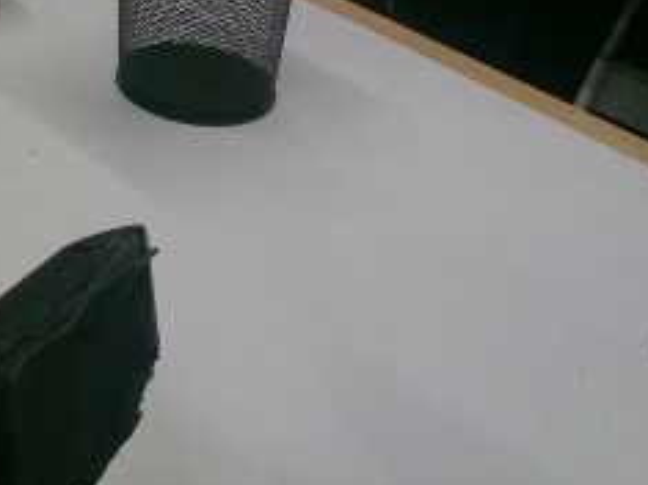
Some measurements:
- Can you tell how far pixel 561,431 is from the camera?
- Around 7.8 inches.
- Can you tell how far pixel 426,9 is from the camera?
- Around 80.4 inches.
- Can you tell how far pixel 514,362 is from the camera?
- Around 8.6 inches.
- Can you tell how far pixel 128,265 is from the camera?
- Around 3.3 inches.
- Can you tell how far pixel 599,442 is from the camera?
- Around 7.8 inches.
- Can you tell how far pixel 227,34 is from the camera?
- Around 10.7 inches.
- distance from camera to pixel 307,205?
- Around 10.4 inches.
